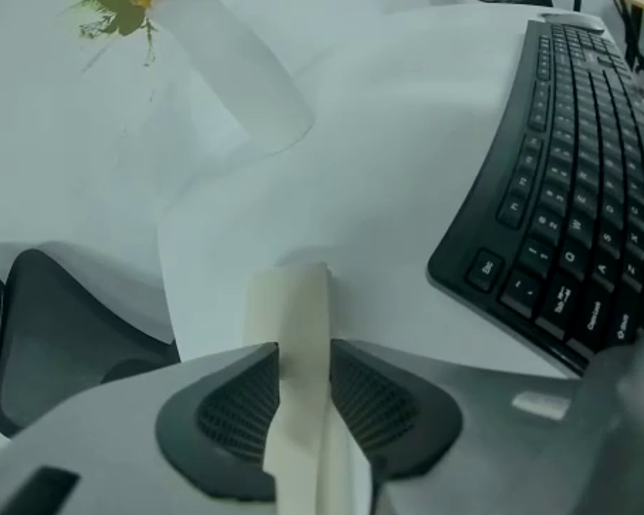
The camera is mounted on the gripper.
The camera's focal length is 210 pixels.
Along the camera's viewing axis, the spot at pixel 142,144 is 29 centimeters out.
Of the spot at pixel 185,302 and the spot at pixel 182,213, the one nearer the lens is the spot at pixel 185,302.
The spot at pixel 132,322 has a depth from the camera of 44 centimeters.
